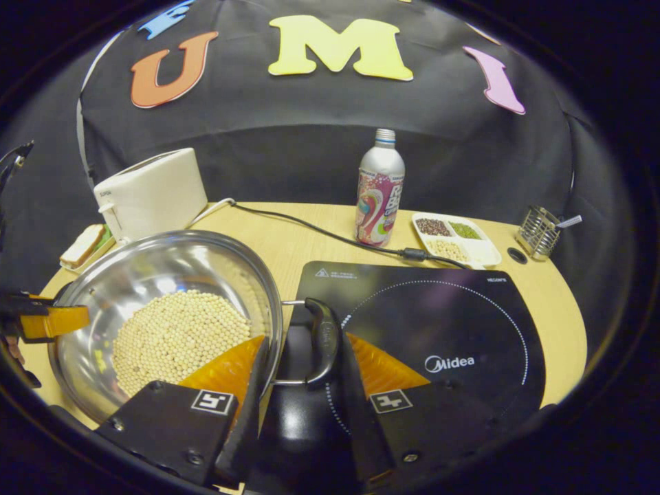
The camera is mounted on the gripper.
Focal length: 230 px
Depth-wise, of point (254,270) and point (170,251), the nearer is point (254,270).
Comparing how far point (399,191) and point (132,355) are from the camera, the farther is point (399,191).
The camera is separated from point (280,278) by 0.286 m.
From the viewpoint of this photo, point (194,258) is 0.222 m away.
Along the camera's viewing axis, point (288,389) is 0.125 m out.
